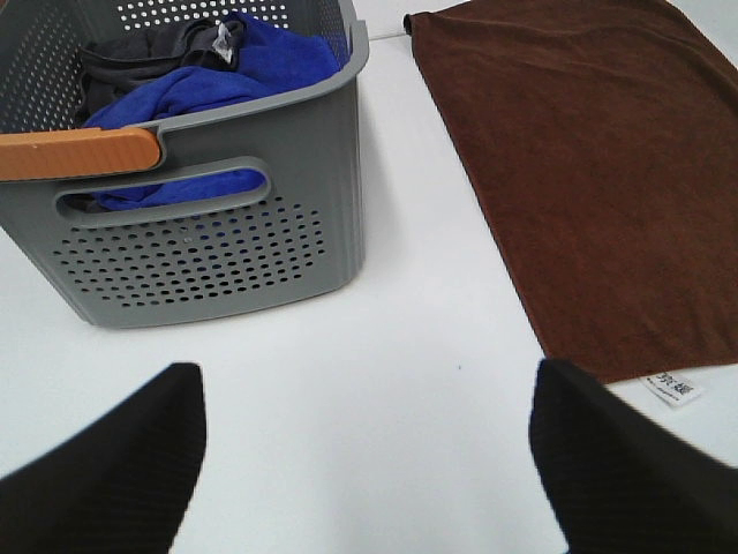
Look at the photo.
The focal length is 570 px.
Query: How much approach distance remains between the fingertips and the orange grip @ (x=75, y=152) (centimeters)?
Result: 18.8 cm
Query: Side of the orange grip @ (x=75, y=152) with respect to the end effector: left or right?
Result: left
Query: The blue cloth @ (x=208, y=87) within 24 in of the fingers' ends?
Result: yes
